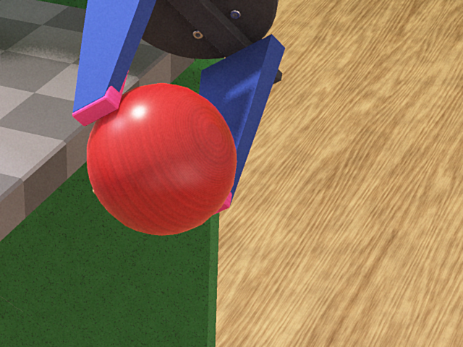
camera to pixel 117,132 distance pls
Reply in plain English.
The depth is 0.496 m.
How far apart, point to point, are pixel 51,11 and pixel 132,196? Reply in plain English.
I get 0.545 m.
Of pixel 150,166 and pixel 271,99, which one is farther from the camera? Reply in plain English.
Pixel 271,99 is the more distant one.
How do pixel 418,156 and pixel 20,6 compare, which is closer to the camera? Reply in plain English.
It's pixel 20,6.
